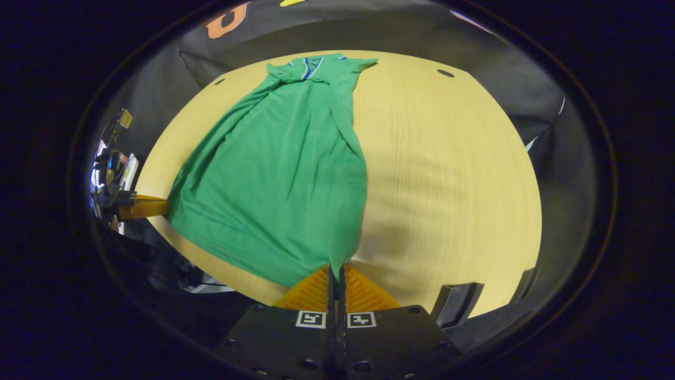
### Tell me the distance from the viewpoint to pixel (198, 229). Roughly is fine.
7 in or so.

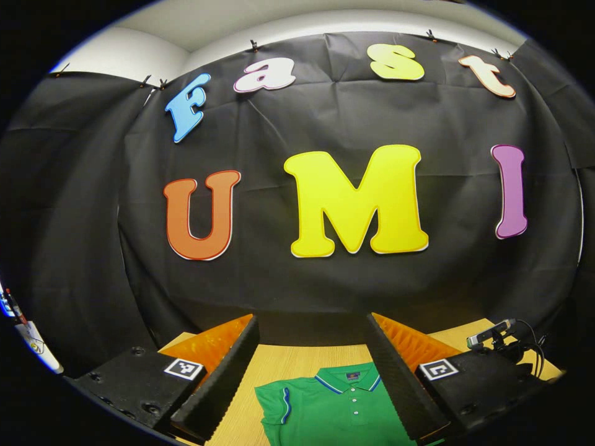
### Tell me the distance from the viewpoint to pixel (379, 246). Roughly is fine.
16 in or so.

